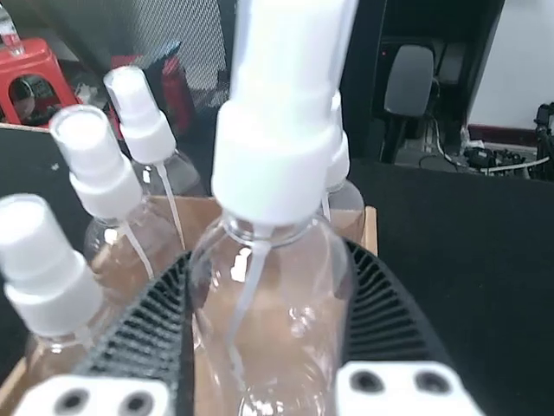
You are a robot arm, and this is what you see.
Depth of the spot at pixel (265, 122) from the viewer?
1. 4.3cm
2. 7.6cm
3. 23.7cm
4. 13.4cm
2.

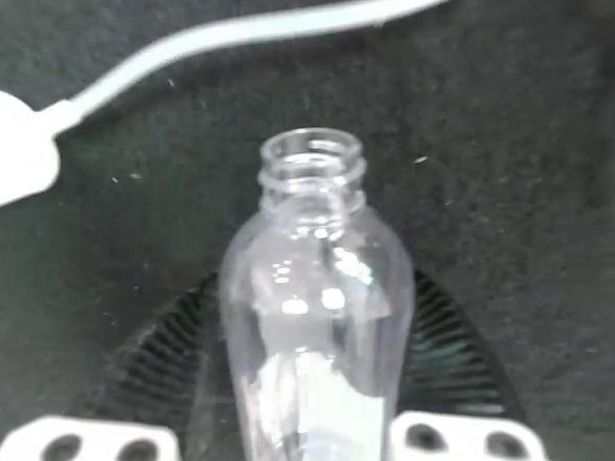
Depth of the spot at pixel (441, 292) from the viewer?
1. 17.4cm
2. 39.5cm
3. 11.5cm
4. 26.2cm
3.

